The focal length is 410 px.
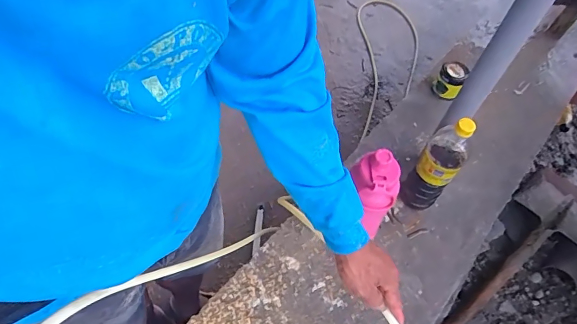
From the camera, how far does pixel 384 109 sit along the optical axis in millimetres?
1658

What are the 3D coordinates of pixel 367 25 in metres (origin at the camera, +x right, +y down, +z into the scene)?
(0.386, -0.669, 1.976)

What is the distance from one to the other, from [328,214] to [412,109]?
0.685 metres

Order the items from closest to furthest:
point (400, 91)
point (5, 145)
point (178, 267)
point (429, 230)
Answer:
point (5, 145)
point (178, 267)
point (429, 230)
point (400, 91)

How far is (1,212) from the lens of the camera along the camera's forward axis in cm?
23.5

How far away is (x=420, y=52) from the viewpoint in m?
1.872

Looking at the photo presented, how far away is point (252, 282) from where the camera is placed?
79.5 centimetres

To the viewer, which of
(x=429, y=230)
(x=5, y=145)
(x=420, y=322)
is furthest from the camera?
(x=429, y=230)

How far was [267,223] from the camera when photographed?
4.509 feet

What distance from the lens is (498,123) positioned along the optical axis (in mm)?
1096

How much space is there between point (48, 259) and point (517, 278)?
1149mm

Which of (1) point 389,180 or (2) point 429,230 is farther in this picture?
(2) point 429,230

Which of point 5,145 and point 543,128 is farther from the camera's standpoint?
point 543,128

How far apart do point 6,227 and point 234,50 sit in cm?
20.1

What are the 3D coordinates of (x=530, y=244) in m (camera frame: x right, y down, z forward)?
(0.668, 0.227, 1.119)

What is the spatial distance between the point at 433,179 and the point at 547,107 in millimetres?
566

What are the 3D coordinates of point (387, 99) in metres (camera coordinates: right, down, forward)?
(0.415, -0.263, 1.693)

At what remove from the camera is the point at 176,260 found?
0.630m

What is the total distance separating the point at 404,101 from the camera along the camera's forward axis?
1.112m

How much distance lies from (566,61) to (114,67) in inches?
53.75

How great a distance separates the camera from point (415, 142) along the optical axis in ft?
3.333

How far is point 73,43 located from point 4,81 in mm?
36

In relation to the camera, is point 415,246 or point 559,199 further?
point 559,199
